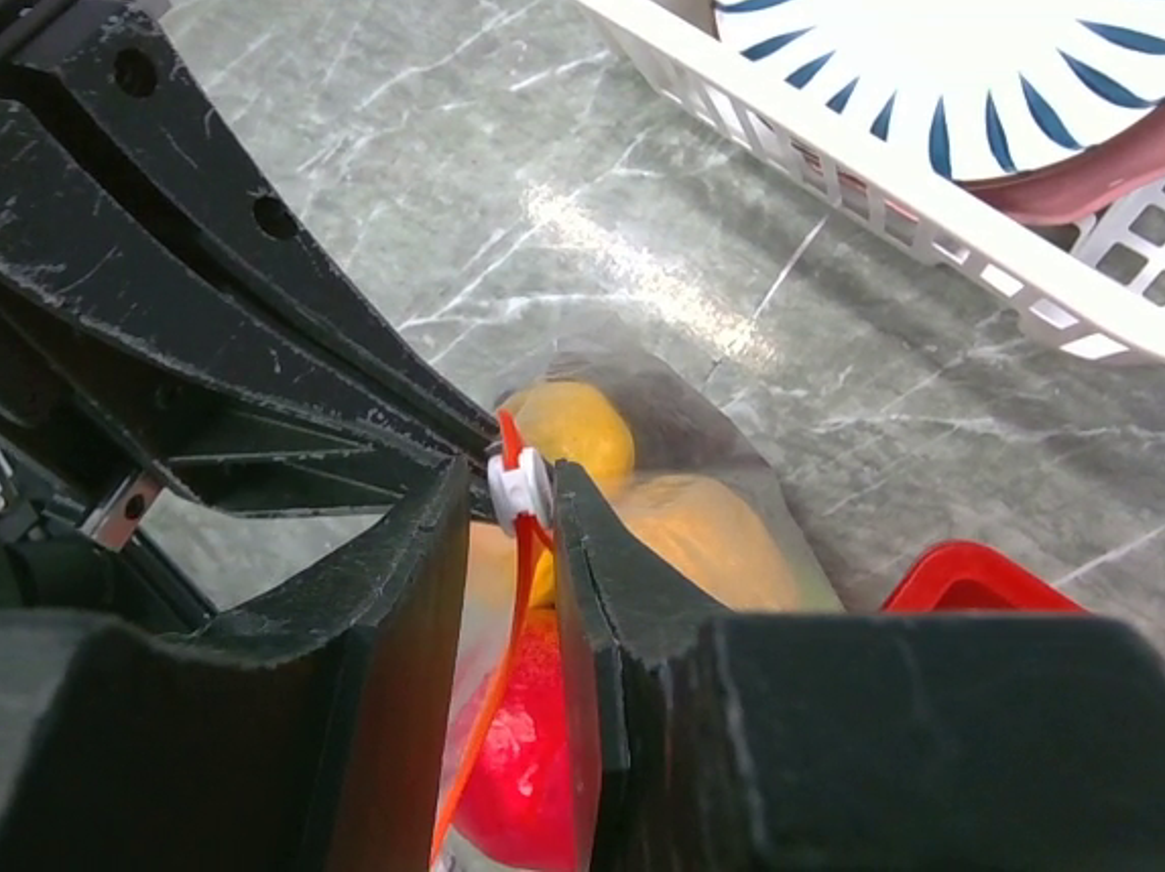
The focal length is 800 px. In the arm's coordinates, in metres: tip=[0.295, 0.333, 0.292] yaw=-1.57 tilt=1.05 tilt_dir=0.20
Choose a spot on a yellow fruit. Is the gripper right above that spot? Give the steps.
Yellow fruit: at (568, 419)
Where the gripper would land: (532, 479)
Error right in the image ≈ -0.019 m (measured parallel to the ground, though from here the point appears right of the landing spot)
Error up in the image ≈ 0.020 m
Image right, in the arm's axes = (cos(yaw), sin(yaw)) = (cos(-1.57), sin(-1.57)) = (0.001, -1.000)
Image up, in the arm's axes = (-sin(yaw), cos(yaw)) = (1.000, 0.001)
Move = error right · image right + error up · image up = -0.019 · (0.001, -1.000) + 0.020 · (1.000, 0.001) = (0.020, 0.019) m
New position = tip + move = (0.295, 0.333) + (0.020, 0.019) = (0.315, 0.352) m
Length of the move = √(0.020² + 0.019²) = 0.028 m
Lined up (within 0.02 m)? 0.028 ≥ 0.02, so no
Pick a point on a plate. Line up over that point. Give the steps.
Plate: at (989, 33)
Where the gripper would land: (532, 479)
Error right in the image ≈ 0.129 m
Error up in the image ≈ 0.186 m
Image right, in the arm's axes = (cos(yaw), sin(yaw)) = (cos(-1.57), sin(-1.57)) = (0.001, -1.000)
Image up, in the arm's axes = (-sin(yaw), cos(yaw)) = (1.000, 0.001)
Move = error right · image right + error up · image up = 0.129 · (0.001, -1.000) + 0.186 · (1.000, 0.001) = (0.186, -0.129) m
New position = tip + move = (0.295, 0.333) + (0.186, -0.129) = (0.481, 0.204) m
Length of the move = √(0.186² + (-0.129)²) = 0.226 m
Lined up already (within 0.02 m)? 0.226 ≥ 0.02, so no
